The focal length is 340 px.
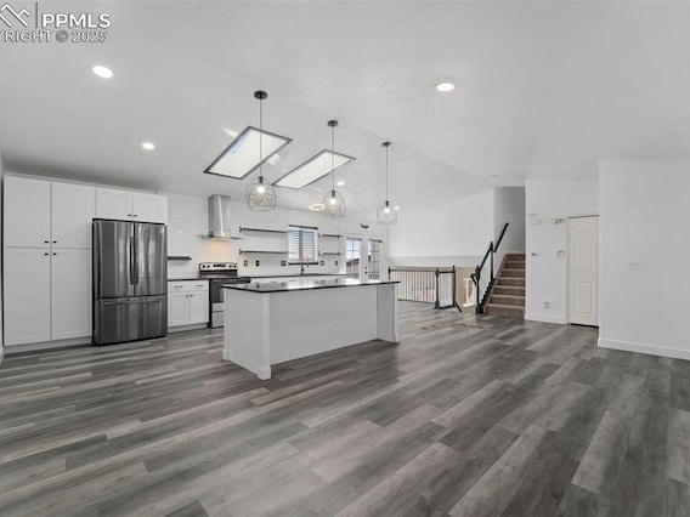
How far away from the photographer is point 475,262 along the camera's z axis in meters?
9.49

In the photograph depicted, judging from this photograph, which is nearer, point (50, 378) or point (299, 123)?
point (50, 378)

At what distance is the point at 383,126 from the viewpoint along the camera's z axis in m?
4.39

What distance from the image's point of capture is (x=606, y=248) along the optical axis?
4797mm

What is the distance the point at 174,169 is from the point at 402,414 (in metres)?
5.14

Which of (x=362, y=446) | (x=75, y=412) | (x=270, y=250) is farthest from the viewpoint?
(x=270, y=250)

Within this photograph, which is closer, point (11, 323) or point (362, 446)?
point (362, 446)

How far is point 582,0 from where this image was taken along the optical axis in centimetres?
204

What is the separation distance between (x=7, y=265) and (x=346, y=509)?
5.41 meters

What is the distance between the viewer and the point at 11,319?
4525 millimetres

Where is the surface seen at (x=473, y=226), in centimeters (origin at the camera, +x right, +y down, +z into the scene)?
(360, -91, 950)

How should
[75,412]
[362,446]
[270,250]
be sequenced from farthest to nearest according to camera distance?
[270,250]
[75,412]
[362,446]

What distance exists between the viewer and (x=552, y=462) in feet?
6.84

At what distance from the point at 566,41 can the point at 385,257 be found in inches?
352

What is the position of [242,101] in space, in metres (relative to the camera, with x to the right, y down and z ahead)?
(-1.22, -1.87, 4.02)

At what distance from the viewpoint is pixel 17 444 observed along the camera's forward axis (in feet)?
7.63

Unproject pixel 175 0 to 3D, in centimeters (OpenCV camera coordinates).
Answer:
(-118, -179, 236)

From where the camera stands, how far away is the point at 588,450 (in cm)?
222

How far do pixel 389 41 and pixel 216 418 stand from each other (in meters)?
3.23

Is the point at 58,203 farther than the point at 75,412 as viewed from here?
Yes

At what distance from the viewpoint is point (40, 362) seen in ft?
13.8

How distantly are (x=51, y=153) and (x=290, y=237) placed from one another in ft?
15.6

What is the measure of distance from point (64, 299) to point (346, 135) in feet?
15.7
